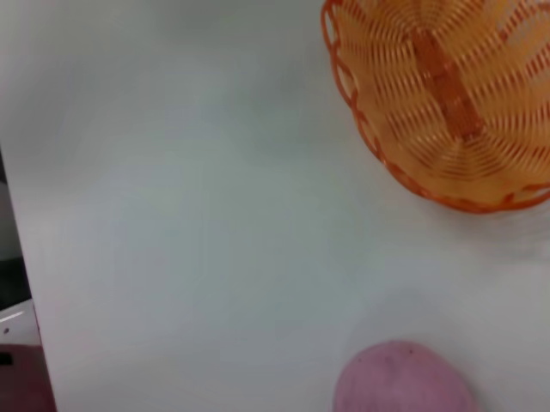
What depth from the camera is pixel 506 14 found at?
0.29 meters

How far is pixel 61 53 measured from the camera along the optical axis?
1.189 feet

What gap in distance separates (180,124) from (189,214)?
60mm

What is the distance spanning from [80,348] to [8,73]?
0.20 metres

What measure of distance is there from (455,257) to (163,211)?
0.556 ft

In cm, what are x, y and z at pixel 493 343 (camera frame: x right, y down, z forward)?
(10.7, 6.9, 26.4)

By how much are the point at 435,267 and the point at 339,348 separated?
0.07 meters

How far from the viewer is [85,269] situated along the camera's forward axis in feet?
1.03

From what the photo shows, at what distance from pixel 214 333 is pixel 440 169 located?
0.15 meters

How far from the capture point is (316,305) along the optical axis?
11.16 inches

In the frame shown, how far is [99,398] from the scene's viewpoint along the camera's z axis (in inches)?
11.46

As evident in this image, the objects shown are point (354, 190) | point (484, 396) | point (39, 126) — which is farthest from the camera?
point (39, 126)

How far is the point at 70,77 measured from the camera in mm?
355

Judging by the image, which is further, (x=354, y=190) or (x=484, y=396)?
(x=354, y=190)

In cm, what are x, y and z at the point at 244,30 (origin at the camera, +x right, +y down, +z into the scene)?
(-2.4, -11.6, 34.2)

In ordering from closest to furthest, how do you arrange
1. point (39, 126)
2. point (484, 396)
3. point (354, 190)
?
1. point (484, 396)
2. point (354, 190)
3. point (39, 126)

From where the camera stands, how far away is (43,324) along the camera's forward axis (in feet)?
1.01

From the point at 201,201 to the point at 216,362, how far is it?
0.09 m

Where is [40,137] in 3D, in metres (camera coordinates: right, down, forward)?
(-0.158, -0.046, 0.346)

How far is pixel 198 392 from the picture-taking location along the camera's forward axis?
0.926 ft

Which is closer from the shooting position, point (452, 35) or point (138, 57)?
point (452, 35)

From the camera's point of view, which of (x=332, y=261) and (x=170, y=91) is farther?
(x=170, y=91)

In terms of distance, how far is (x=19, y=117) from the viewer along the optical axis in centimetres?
35.4
